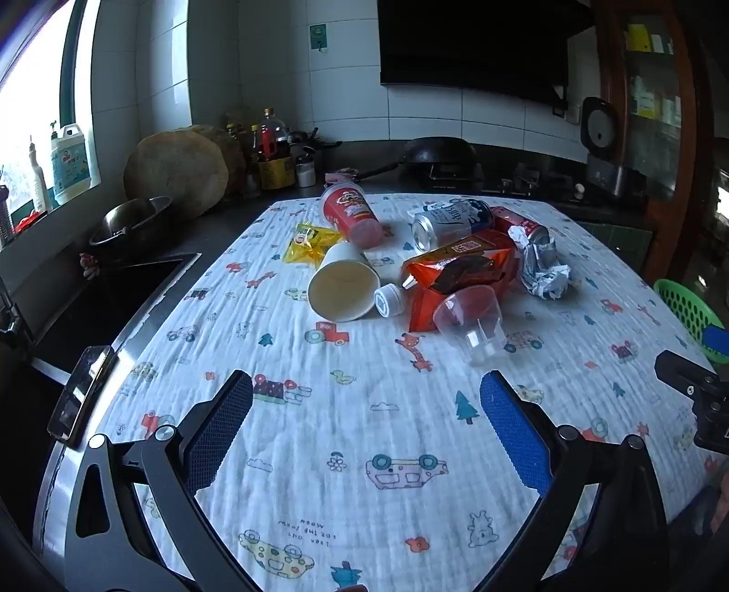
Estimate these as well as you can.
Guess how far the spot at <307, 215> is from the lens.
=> I'd estimate 23.5 in.
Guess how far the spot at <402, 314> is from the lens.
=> I'd estimate 11.9 in.
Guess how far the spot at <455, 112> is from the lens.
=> I'd estimate 39.7 in.
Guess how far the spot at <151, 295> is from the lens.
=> I'd estimate 15.2 in.
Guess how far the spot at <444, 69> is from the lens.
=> I'd estimate 33.4 in.
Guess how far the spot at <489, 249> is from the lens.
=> I'd estimate 11.2 in.
